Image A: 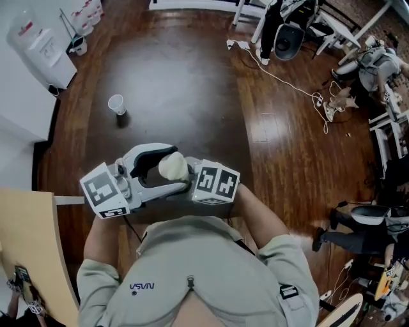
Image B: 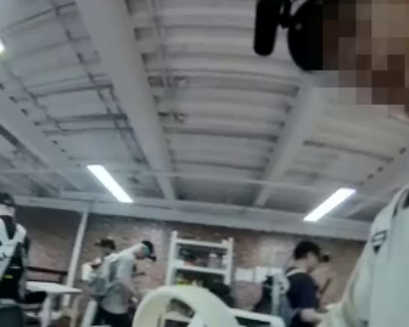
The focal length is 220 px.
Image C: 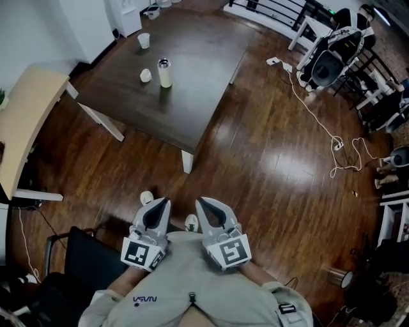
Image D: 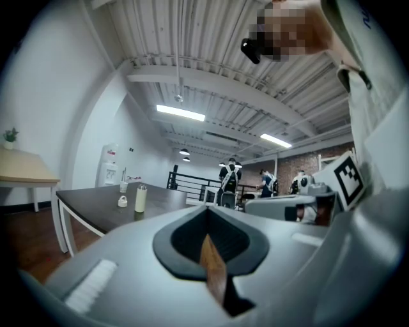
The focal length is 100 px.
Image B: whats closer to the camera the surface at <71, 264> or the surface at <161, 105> surface at <161, 105>
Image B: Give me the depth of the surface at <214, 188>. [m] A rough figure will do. 3.8
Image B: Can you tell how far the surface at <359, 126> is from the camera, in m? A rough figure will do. 2.3
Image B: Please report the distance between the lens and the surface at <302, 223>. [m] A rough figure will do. 4.0
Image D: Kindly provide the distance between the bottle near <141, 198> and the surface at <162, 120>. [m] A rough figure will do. 3.2
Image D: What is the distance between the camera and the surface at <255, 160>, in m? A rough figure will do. 4.7
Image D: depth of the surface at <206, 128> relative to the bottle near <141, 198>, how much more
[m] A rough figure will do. 2.7
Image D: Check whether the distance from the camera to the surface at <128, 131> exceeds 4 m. Nope.
